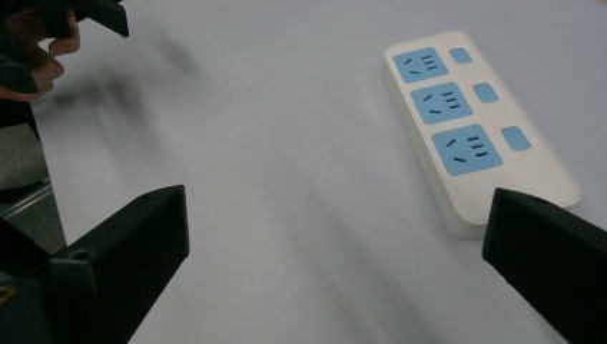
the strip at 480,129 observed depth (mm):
205
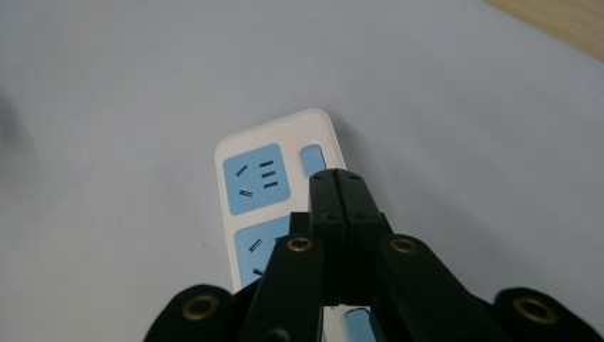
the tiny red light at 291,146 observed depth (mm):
171
